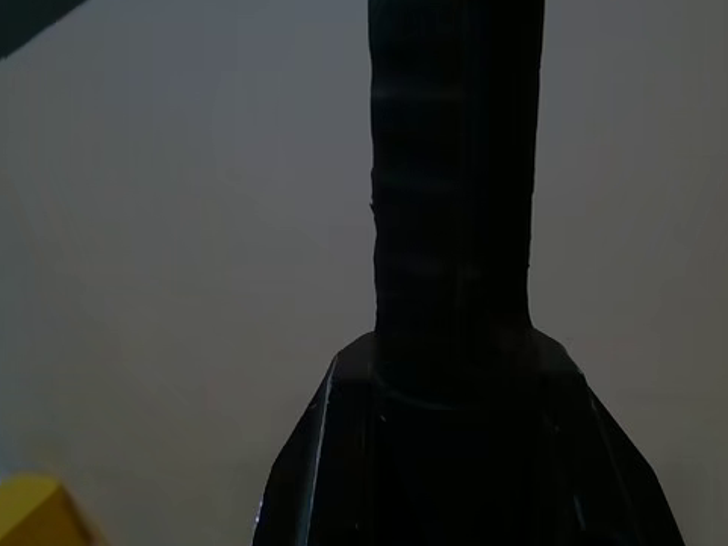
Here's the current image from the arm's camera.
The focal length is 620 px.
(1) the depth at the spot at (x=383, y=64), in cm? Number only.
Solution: 6.8
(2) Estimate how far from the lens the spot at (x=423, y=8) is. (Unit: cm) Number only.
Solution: 6.3
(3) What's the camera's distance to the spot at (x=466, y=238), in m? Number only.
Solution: 0.069
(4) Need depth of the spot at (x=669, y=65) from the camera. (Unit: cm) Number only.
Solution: 25.1
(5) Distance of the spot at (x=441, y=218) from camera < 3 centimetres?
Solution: no
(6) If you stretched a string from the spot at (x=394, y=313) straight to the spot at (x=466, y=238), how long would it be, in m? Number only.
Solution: 0.014
